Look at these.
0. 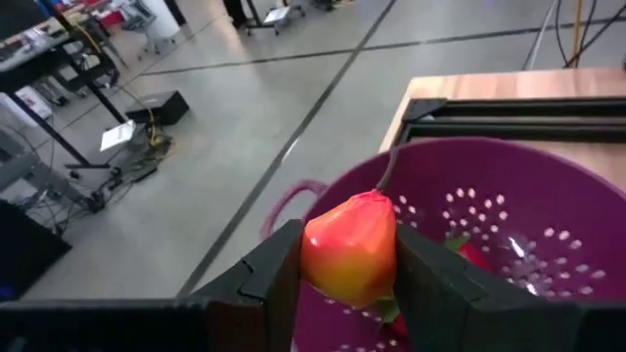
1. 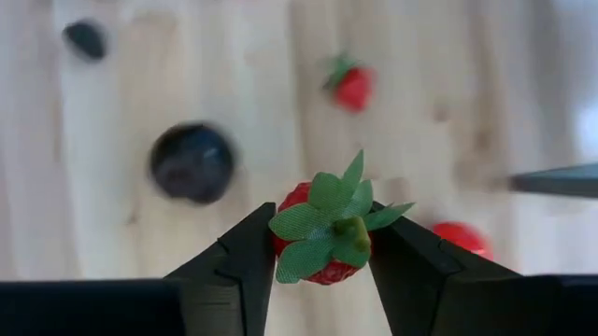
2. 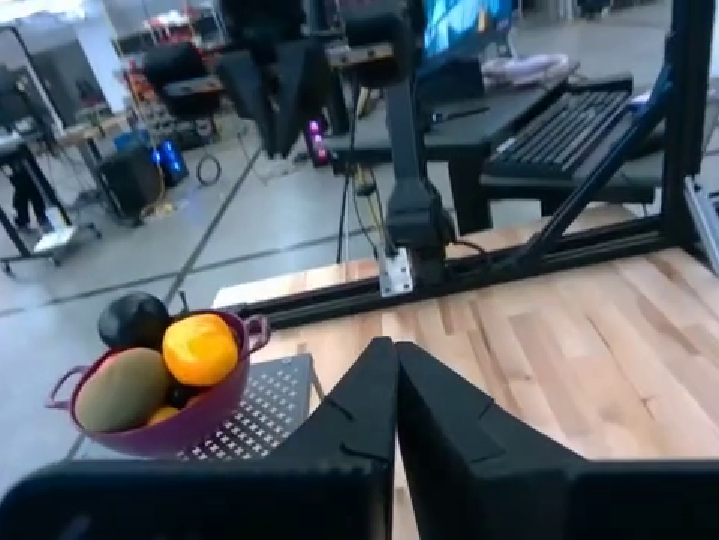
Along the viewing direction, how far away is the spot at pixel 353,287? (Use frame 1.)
Estimated at 26 cm.

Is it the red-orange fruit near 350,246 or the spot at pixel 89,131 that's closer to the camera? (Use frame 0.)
Looks like the red-orange fruit near 350,246.

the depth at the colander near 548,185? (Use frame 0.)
Somewhere near 15 cm.

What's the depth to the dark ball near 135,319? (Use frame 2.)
About 40 cm from the camera.

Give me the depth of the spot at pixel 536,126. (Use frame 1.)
Close to 28 cm.

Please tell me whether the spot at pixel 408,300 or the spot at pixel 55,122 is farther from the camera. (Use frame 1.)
Probably the spot at pixel 55,122.

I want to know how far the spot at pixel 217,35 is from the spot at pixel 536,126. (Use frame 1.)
Roughly 29 cm.

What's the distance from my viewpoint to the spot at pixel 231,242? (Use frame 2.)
That's 338 cm.

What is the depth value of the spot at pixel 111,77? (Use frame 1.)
I'd say 23 cm.

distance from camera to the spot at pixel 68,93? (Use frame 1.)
Roughly 23 cm.

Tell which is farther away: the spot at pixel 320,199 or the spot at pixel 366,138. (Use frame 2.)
The spot at pixel 320,199 lies farther out.

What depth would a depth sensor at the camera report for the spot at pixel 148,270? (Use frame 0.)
171 cm from the camera.

